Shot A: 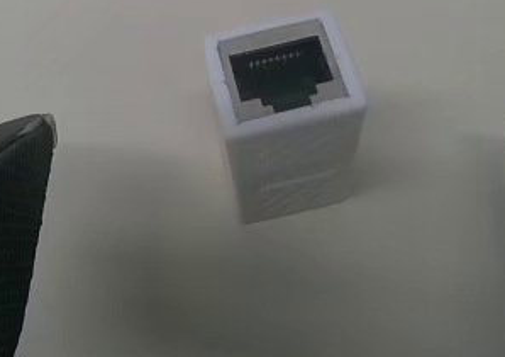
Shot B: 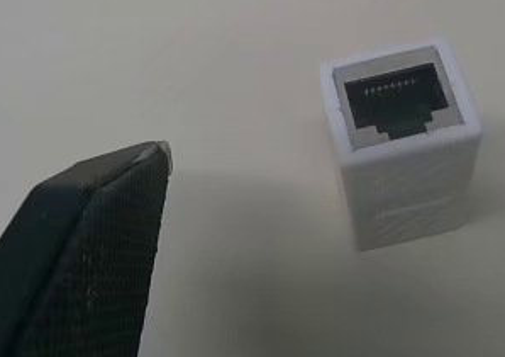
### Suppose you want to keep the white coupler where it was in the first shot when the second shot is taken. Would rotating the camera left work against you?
yes

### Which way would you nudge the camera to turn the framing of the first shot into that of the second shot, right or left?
left

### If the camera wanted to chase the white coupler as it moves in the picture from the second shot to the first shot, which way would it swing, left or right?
left

